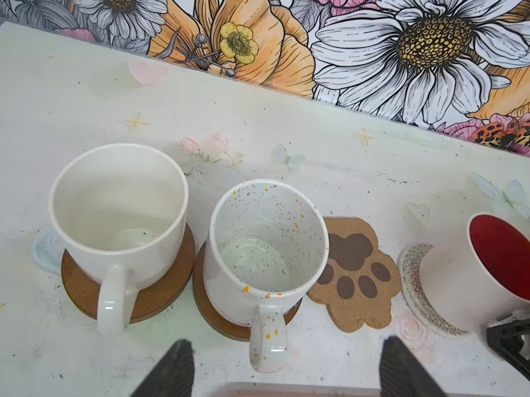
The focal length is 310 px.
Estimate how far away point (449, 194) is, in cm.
47.7
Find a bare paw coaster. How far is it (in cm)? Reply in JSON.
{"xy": [357, 285], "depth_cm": 33.8}
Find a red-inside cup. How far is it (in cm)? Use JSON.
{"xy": [506, 252], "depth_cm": 32.5}
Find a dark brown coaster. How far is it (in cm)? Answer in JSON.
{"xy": [155, 298], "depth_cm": 27.0}
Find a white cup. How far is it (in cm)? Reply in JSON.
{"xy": [118, 201], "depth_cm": 25.4}
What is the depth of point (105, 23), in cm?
45.8
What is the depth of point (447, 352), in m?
0.330
